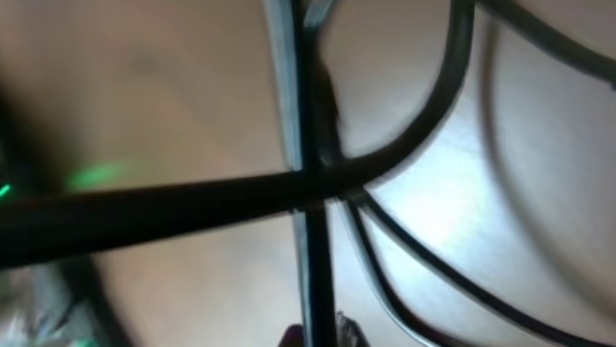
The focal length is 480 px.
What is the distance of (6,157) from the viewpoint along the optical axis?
381 mm

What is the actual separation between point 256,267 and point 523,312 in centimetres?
12.2

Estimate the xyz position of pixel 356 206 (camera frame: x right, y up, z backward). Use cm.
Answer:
(1.8, -1.2, -18.1)

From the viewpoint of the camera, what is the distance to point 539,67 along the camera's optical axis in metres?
0.130

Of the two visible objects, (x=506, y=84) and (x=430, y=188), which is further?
(x=430, y=188)

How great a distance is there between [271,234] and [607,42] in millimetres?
145

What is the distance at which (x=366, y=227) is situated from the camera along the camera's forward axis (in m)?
0.179

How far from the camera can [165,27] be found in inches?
9.29

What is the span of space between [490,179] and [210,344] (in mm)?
191

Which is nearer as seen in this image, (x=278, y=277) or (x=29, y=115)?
(x=278, y=277)

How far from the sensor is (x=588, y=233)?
0.130 meters

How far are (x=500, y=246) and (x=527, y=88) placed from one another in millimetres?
48

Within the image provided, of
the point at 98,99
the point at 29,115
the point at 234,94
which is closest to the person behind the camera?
the point at 234,94

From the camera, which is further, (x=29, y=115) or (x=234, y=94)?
(x=29, y=115)

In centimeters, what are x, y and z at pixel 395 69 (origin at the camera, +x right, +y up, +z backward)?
(2.8, 3.4, -15.9)

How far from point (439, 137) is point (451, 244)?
0.116ft

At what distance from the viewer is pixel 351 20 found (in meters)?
0.167

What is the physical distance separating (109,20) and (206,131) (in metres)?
0.095

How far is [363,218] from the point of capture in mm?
180

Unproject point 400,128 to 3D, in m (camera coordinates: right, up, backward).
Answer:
(0.031, 0.015, -0.162)

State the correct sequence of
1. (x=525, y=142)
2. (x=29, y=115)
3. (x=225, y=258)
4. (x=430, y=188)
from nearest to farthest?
(x=525, y=142) → (x=430, y=188) → (x=225, y=258) → (x=29, y=115)

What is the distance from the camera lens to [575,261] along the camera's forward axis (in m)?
0.133

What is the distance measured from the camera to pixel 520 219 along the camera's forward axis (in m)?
0.141
